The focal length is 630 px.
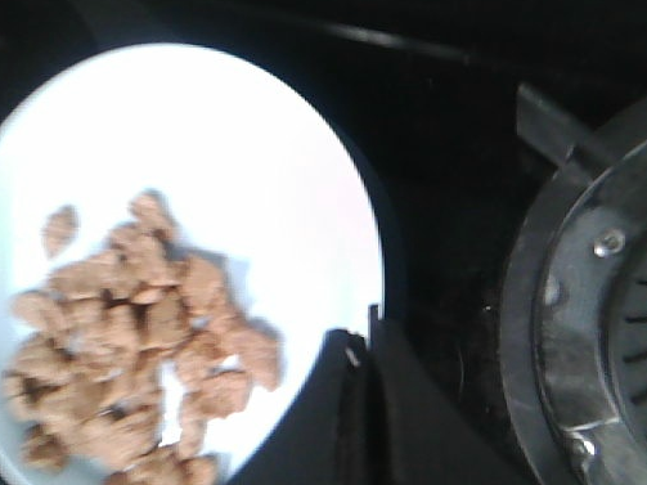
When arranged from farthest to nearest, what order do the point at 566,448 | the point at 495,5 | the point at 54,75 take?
the point at 54,75
the point at 495,5
the point at 566,448

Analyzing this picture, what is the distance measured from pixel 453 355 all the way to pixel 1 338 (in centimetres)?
18.5

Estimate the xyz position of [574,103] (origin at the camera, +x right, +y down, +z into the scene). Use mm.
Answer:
(90, -50, 222)

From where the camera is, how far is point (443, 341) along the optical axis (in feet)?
0.756

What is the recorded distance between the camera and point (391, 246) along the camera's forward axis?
0.780 ft

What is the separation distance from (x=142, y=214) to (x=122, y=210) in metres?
0.015

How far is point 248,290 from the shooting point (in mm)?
253

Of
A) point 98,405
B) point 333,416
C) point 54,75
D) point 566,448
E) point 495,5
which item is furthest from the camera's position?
point 54,75

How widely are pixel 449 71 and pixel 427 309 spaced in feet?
0.296

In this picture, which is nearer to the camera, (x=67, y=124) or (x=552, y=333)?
(x=552, y=333)

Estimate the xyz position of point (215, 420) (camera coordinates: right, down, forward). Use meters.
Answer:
(-0.042, 0.068, 0.253)

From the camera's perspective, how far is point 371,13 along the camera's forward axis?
0.247m

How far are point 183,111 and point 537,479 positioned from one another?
19.0cm

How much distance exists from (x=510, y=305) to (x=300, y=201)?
8.7cm

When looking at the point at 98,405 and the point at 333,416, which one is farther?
the point at 98,405

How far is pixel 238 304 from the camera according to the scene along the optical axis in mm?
252

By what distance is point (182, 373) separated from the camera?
0.254 m

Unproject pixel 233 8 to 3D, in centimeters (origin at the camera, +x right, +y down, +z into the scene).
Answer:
(-3.8, -9.9, 26.5)

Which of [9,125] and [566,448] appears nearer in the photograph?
[566,448]

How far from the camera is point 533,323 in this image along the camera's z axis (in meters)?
0.213

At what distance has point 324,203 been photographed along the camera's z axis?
0.790 ft

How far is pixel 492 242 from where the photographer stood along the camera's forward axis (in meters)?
0.227

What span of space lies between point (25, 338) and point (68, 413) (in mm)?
39
